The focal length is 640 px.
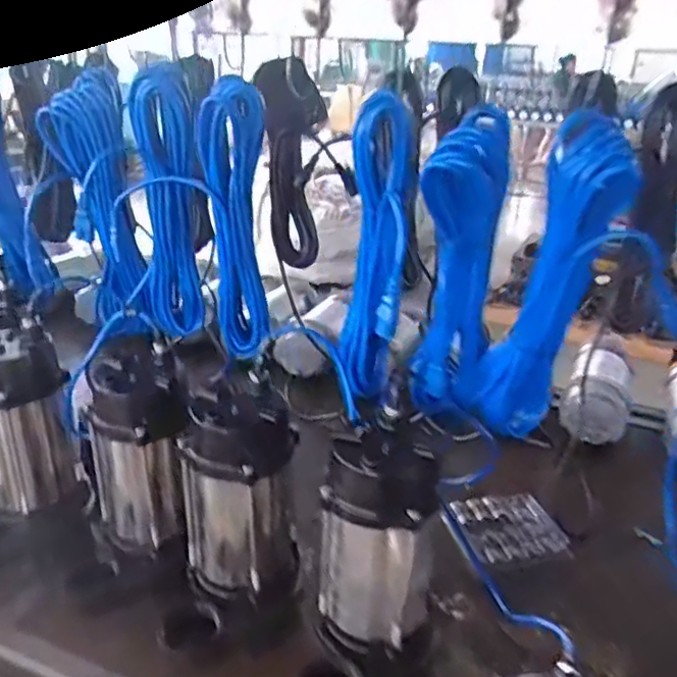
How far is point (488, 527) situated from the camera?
105.3 cm

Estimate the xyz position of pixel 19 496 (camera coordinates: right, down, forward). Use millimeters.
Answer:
(-444, 219, 894)

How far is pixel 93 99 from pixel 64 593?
24.82 inches

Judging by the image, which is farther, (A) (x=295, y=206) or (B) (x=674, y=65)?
(A) (x=295, y=206)

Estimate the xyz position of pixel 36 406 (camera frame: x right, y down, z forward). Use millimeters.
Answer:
(-413, 93, 876)

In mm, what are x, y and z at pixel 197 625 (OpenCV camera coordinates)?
(-170, 345, 773)

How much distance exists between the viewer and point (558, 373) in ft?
4.649

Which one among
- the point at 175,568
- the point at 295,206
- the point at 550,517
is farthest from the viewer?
the point at 295,206

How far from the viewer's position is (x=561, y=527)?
1.052m

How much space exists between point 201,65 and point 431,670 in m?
0.833

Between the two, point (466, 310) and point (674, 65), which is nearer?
point (466, 310)

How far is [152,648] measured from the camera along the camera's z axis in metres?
0.760

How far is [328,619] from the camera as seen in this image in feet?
2.462

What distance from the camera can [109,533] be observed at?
2.856ft

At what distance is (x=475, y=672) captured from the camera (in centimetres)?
82.6

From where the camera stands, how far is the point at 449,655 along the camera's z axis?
33.69 inches

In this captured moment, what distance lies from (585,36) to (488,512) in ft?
2.434

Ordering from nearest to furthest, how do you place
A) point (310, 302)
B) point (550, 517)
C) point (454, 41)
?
point (454, 41)
point (550, 517)
point (310, 302)

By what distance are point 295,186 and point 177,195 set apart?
0.349 m

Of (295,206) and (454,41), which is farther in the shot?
(295,206)

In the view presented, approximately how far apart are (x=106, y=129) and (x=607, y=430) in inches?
41.28

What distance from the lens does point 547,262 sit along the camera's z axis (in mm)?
683

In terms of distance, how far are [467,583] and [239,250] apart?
58.9 cm
